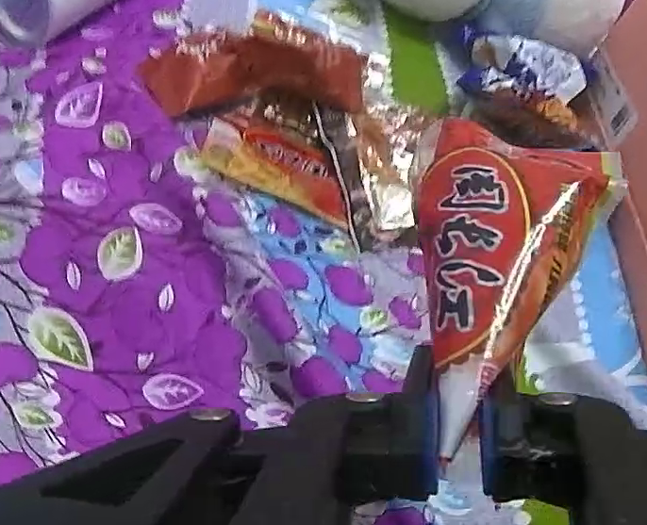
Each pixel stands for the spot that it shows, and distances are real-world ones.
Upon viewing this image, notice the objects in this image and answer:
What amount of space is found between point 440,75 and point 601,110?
0.12 metres

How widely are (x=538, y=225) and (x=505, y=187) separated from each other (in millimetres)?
12

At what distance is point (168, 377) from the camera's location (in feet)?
0.91

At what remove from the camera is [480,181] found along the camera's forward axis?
148 millimetres

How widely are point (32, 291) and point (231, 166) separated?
126mm

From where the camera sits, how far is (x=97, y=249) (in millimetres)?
288

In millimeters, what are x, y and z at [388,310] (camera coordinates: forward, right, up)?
(341, 31, -23)

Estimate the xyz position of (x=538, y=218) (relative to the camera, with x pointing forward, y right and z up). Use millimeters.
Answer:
(141, 44, 9)

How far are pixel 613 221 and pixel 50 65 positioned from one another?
1.176 ft

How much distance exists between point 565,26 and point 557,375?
27.4 cm

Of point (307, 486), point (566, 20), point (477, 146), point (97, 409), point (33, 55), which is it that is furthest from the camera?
point (566, 20)

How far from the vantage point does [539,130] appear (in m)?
0.43

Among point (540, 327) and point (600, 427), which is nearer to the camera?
point (600, 427)

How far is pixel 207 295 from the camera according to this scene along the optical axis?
29.8 centimetres

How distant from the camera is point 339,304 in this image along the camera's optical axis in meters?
0.33

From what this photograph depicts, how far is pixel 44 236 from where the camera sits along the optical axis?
285 mm

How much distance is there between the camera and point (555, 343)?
358mm

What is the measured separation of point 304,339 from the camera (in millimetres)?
285

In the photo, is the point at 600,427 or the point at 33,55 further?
the point at 33,55

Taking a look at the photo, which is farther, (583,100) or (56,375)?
(583,100)

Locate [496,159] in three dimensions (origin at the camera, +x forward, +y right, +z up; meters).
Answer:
(0.150, 0.038, 0.023)

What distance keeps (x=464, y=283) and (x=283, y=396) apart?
0.17 metres

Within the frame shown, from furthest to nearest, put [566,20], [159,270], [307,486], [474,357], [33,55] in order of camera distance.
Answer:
[566,20]
[33,55]
[159,270]
[474,357]
[307,486]
